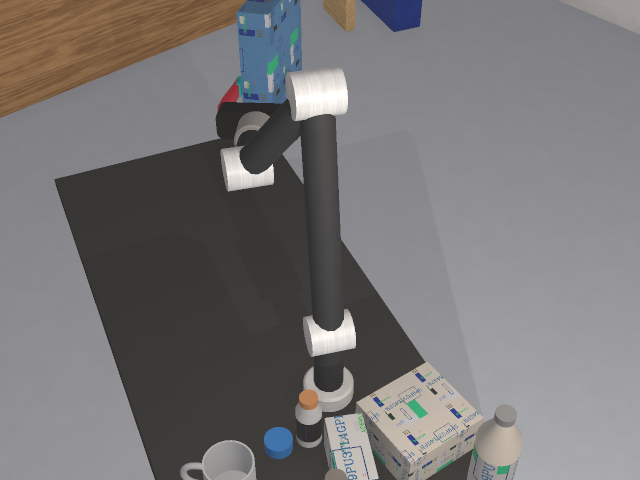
How much distance separates the camera from the box at pixel [419, 424]?
4.3 feet
How much distance separates the camera from the cylinder at pixel [278, 443]?
4.4 feet
How much distance separates the camera from the bottle at pixel [308, 419]?
4.3 feet
How much distance separates the camera from the surface at [153, 380]?
4.8 feet
How much distance separates the camera from the surface at [87, 352]?
7.7 feet
How much distance separates the camera from the surface at [400, 187]?
9.5 feet
The surface at [446, 371] closer than 5 feet to the lens? Yes or no?
No
